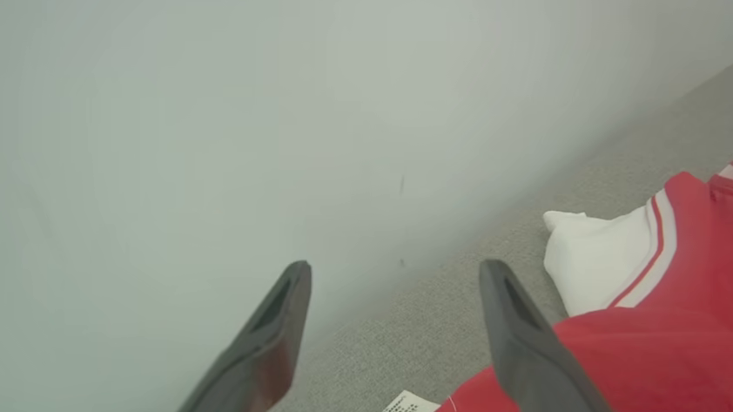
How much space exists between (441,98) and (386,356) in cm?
27.6

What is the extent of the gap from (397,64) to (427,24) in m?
0.04

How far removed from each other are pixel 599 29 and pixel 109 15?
1.636 feet

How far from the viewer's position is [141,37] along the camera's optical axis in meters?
0.30

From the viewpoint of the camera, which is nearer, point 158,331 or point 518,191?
point 158,331

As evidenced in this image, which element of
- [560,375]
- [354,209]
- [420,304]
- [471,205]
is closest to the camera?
[560,375]

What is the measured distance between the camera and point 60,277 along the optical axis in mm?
321

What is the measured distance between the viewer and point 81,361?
0.34 meters

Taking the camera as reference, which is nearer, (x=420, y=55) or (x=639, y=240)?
(x=639, y=240)

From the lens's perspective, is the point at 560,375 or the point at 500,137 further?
the point at 500,137

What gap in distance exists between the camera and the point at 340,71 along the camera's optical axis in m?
0.38

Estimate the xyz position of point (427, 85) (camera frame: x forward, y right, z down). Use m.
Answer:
(0.419, 0.061, -0.116)

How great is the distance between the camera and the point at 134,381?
370 mm

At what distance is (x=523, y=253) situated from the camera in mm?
303

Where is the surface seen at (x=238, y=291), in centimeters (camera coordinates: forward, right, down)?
(39.1, -11.9, 8.0)

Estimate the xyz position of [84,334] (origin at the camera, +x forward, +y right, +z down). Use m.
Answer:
(0.339, -0.233, 0.106)

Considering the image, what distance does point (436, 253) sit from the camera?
494mm

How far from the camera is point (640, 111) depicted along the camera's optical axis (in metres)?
0.59

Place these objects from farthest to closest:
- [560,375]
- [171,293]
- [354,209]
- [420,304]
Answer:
[354,209] > [171,293] > [420,304] > [560,375]

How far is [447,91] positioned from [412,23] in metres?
0.07

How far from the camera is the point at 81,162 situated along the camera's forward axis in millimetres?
307

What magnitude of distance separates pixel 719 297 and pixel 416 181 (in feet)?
0.94

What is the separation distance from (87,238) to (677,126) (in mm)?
541
